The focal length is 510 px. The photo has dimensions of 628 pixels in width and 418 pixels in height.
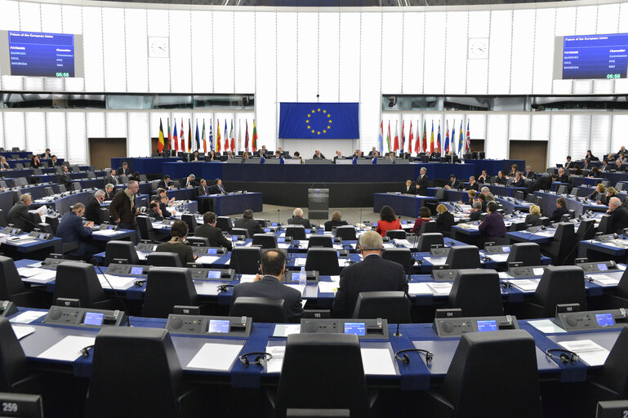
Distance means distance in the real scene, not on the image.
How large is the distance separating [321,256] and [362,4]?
22198 millimetres

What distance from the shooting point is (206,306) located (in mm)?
5176

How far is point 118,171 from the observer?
20.2m

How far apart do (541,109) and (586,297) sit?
22114 millimetres

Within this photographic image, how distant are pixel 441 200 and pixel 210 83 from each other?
13938 millimetres

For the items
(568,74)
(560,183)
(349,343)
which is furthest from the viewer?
(568,74)

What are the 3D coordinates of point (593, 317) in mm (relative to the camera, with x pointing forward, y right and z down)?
(3832, 2082, 813)

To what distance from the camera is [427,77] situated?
25.0 metres

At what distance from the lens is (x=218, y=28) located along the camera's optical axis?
82.0ft

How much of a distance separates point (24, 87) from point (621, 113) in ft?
92.2

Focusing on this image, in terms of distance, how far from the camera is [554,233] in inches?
352

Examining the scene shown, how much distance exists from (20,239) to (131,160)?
1546cm

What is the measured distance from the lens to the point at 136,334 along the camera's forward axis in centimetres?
257

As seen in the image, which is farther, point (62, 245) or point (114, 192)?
point (114, 192)

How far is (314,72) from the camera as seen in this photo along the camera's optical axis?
25125 mm

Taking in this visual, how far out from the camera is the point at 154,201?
11.0 meters

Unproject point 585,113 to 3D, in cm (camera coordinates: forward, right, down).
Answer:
(2420, 1280, -452)

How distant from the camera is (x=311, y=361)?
8.25 ft

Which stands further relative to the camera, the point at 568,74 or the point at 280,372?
the point at 568,74

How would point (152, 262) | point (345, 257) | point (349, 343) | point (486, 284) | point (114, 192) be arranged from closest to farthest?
point (349, 343), point (486, 284), point (152, 262), point (345, 257), point (114, 192)

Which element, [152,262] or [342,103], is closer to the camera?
[152,262]

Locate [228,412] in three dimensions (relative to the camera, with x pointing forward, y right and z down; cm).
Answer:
(347, -58, 138)

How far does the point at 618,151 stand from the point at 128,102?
23.3 m
